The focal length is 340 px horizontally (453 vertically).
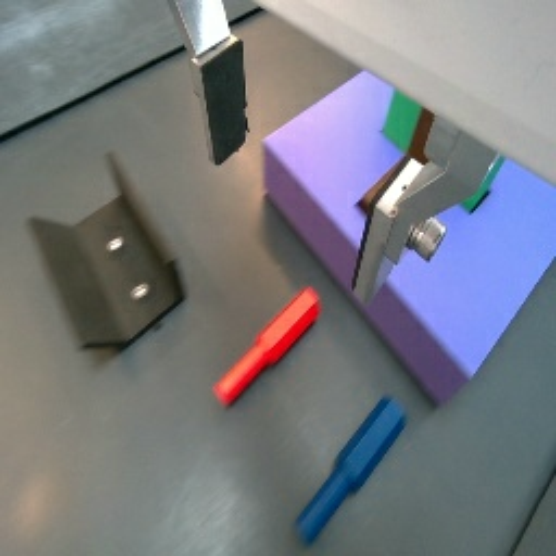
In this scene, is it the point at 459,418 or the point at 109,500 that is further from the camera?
the point at 459,418

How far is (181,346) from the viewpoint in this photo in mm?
292

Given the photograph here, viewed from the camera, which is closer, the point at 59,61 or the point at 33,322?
the point at 33,322

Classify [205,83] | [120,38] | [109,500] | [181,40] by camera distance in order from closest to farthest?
[205,83] → [109,500] → [120,38] → [181,40]

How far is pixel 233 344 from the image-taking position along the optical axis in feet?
0.966

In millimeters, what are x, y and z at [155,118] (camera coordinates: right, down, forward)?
(-144, -147, 415)

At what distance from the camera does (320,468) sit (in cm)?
25.4

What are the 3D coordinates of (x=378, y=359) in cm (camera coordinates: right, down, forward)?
(9.2, 5.3, 29.2)

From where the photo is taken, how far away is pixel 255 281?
1.055 ft

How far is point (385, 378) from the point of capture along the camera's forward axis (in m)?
0.285

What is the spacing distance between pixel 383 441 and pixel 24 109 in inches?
18.25

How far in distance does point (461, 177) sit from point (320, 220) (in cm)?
21.3

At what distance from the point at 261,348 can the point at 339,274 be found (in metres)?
0.092

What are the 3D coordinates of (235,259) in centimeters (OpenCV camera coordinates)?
(-3.5, -1.3, 33.2)

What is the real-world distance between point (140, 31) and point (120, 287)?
0.288 m

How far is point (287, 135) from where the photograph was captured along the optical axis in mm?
328

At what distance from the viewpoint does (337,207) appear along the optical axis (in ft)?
0.956

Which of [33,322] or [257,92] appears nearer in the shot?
[33,322]

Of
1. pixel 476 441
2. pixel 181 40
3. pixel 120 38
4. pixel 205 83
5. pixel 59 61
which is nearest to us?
pixel 205 83

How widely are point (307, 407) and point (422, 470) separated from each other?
9.3cm

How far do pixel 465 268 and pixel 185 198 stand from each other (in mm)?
271

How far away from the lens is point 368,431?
247mm

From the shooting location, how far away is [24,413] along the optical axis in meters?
0.264
